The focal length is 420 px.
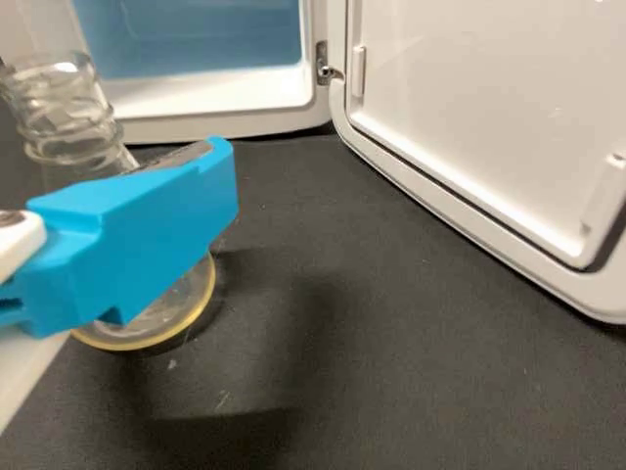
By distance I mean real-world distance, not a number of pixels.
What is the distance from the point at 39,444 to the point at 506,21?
28.7cm

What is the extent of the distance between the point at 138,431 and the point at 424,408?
13.1cm

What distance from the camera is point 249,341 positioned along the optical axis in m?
0.228

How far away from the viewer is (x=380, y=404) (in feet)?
0.654

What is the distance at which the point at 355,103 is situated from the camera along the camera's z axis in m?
0.326

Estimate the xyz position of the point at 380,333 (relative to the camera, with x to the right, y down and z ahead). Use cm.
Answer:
(3.8, 5.2, 22.8)

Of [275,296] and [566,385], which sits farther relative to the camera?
[275,296]

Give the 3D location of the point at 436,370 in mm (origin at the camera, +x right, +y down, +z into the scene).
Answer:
(63, 66, 211)

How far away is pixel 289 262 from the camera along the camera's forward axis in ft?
0.887

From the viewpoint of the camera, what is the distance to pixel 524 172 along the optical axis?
8.52 inches

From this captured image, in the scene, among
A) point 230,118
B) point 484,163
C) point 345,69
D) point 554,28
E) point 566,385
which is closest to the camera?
point 554,28

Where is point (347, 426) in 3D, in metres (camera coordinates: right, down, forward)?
(0.017, 0.086, 0.193)

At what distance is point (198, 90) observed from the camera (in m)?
0.406

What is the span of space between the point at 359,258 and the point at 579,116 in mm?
137

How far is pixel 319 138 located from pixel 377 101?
8.8 centimetres

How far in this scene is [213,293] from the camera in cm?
25.5

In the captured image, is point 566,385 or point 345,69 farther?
point 345,69

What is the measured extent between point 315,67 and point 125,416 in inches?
11.22

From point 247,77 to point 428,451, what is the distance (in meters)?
0.364

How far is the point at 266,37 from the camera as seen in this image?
0.505m

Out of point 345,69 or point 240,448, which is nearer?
point 240,448

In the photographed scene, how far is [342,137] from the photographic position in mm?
357

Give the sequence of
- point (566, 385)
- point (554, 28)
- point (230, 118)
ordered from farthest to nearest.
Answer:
point (230, 118) > point (566, 385) > point (554, 28)
